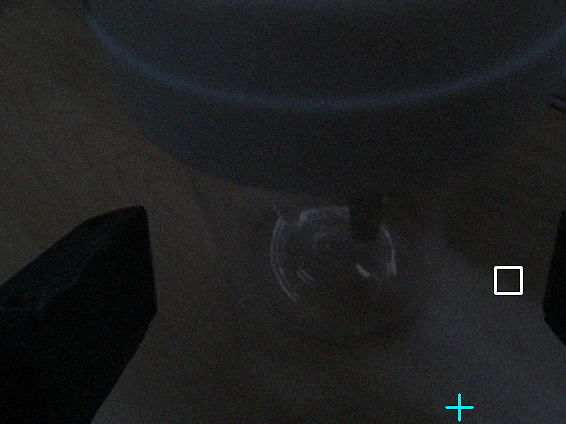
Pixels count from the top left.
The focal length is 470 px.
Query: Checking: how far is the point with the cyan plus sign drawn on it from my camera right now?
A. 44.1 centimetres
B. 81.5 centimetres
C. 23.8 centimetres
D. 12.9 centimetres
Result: D.
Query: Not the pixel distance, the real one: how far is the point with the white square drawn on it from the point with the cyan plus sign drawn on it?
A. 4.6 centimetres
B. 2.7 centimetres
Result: A.
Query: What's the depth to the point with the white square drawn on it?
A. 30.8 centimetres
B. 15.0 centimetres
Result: B.
